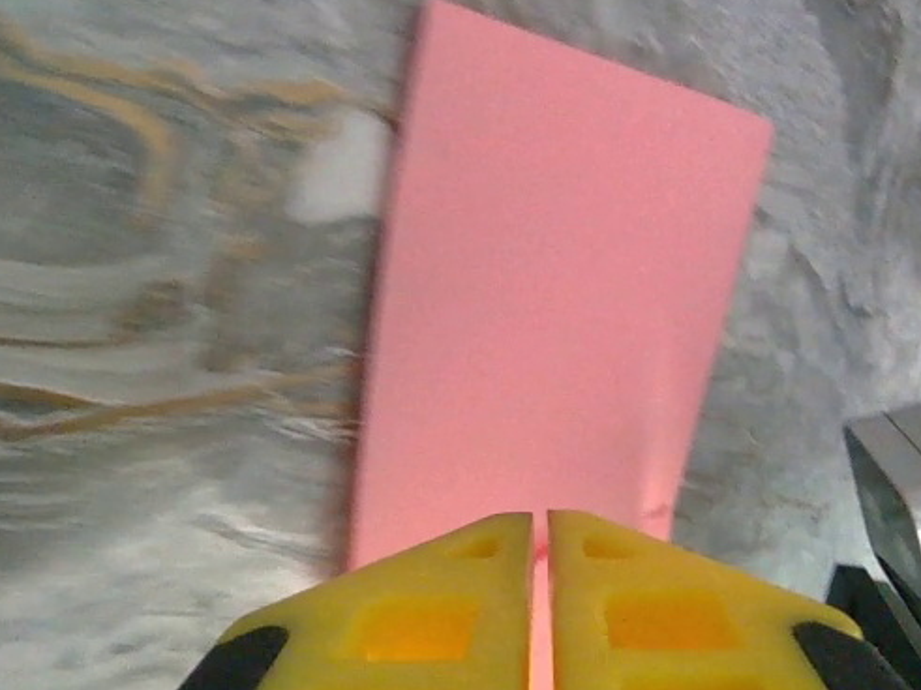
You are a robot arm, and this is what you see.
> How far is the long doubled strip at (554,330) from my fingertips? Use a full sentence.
The long doubled strip at (554,330) sits 61 millimeters from the gripper's fingertips.
